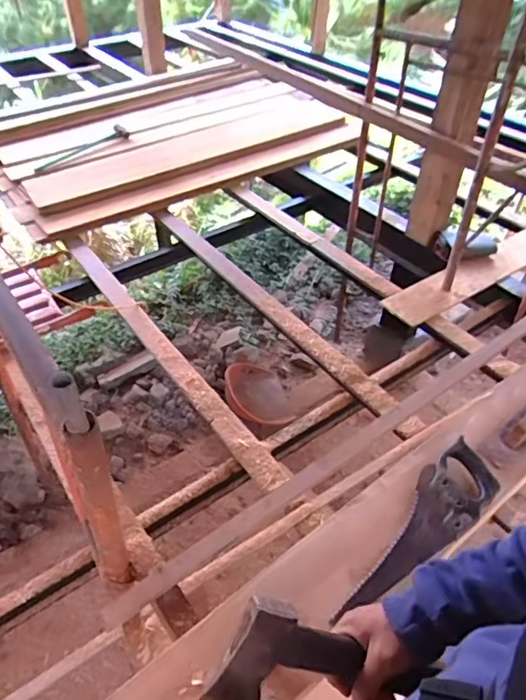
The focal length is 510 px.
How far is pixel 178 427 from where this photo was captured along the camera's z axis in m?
2.669

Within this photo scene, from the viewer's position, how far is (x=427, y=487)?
0.825m

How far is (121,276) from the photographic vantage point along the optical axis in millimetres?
2382

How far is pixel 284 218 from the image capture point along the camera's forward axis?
8.348ft

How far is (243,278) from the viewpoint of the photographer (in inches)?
85.87

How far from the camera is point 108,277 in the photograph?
218.3 cm

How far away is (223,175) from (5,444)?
1764mm

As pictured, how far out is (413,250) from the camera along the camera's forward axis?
2.666 meters

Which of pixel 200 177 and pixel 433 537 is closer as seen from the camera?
pixel 433 537

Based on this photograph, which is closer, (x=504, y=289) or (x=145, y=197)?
(x=504, y=289)

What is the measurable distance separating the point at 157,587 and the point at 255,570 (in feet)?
4.939

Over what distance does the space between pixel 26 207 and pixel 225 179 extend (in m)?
1.048

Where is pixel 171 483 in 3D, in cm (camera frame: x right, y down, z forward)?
(-45.3, 65.6, 250.4)

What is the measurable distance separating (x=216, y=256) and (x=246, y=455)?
1.021 m

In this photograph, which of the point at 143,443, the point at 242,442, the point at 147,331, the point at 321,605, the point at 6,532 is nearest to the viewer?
the point at 321,605

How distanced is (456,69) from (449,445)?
1.423m

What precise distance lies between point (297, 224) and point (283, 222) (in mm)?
146

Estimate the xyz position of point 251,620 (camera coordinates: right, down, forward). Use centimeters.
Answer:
(-1.1, 24.7, 47.2)

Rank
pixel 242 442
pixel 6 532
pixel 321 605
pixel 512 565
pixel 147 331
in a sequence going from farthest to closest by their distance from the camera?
pixel 6 532 → pixel 147 331 → pixel 242 442 → pixel 321 605 → pixel 512 565

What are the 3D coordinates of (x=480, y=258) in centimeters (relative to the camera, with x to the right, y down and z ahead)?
(92.5, -39.0, 218.5)

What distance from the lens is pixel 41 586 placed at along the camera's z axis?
1.406m

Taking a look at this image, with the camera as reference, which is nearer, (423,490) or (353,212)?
(423,490)

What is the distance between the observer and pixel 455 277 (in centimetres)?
210.3
